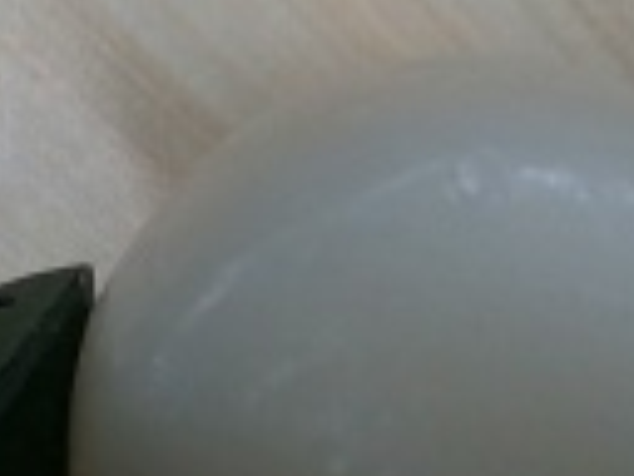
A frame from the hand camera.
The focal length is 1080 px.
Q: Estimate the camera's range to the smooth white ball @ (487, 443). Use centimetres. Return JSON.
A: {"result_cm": 8}
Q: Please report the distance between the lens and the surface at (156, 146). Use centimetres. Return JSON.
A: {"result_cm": 13}
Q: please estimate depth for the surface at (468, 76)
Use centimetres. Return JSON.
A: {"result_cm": 8}
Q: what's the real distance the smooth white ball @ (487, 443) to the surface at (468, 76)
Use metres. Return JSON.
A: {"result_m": 0.03}
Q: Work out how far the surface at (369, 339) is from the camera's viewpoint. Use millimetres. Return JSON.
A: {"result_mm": 74}
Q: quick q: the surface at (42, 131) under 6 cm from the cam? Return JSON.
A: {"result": false}
